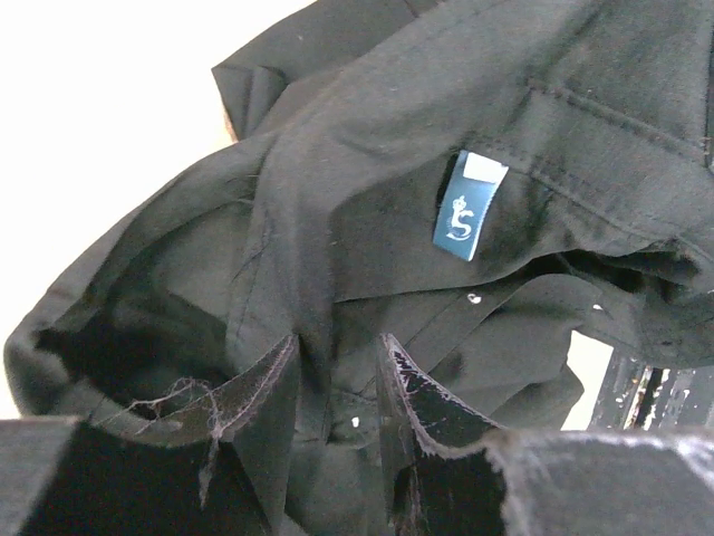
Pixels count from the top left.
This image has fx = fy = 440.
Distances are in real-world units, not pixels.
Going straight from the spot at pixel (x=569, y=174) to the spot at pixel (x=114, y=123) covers 245 mm.
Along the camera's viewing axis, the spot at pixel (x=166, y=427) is 73 mm out.
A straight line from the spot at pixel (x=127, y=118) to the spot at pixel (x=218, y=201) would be 141 mm long.
